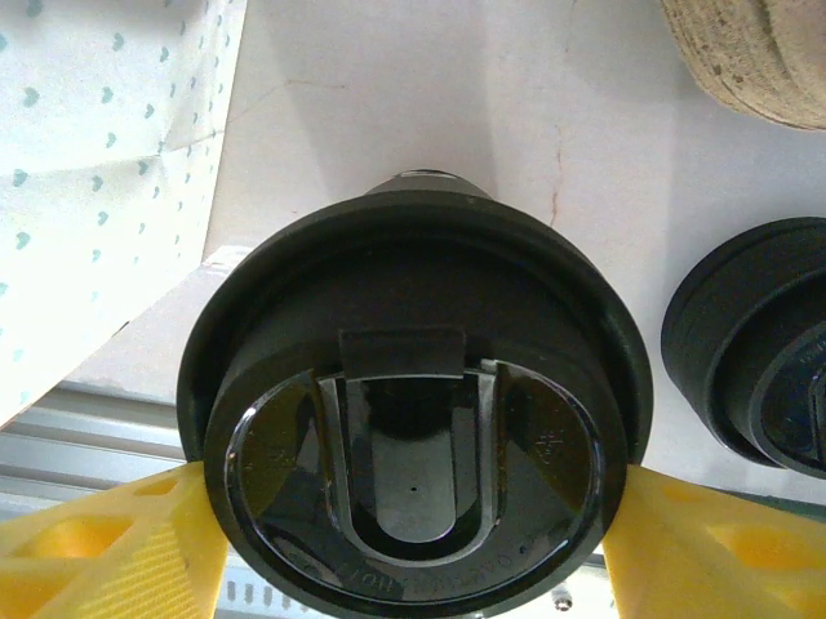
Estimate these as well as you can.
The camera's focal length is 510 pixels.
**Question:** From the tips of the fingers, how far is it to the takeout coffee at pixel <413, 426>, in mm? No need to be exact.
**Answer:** 21 millimeters

